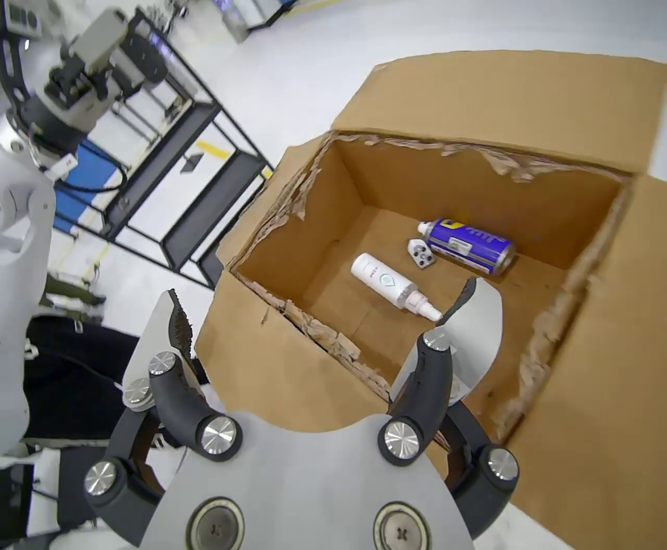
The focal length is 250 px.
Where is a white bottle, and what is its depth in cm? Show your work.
Pixel: (397, 289)
Opposite edges: (389, 301), (405, 277)
Size in pixels = sqrt((405 - 389)**2 + (301 - 277)**2) = 29 px
Real size ~ 3.7 cm
Distance = focal length * real size / size in pixels = 250 * 3.7 / 29 = 31.9 cm
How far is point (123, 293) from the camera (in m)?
2.167
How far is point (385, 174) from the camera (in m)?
0.325
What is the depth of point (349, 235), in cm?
43.4
